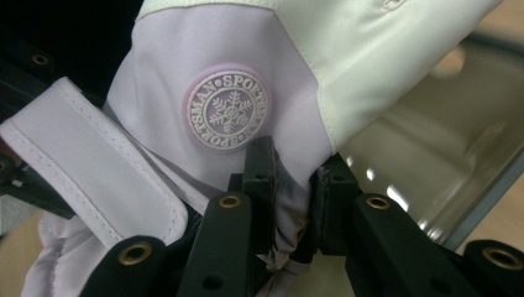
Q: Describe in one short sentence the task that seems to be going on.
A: The gripper seems to be picking up or moving a pale purple and white fabric item.
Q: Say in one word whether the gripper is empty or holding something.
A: Holding
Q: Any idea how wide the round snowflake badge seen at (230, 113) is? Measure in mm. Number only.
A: 27
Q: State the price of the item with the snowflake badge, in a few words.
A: Can't tell from the photo.
